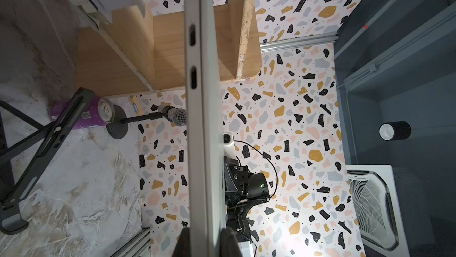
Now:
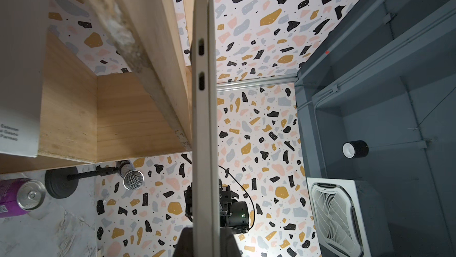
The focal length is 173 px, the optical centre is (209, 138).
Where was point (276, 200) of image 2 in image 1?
[309, 163]
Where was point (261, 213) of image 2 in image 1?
[293, 174]
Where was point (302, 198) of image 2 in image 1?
[337, 162]
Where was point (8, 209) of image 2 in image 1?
[91, 115]
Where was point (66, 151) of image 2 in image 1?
[138, 65]
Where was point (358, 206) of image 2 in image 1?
[395, 193]
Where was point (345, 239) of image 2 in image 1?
[377, 228]
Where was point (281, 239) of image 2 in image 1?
[314, 201]
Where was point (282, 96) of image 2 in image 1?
[319, 57]
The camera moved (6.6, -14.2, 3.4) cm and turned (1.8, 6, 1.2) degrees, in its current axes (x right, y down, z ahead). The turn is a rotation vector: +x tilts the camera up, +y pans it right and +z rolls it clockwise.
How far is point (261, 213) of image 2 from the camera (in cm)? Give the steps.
In image 1: (293, 174)
Lens distortion: small, but non-square pixels can throw off triangulation
Estimated depth ≈ 77.3 cm
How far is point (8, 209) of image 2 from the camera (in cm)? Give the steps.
In image 1: (91, 115)
Lens distortion: small, but non-square pixels can throw off triangulation
Estimated depth ≈ 30.1 cm
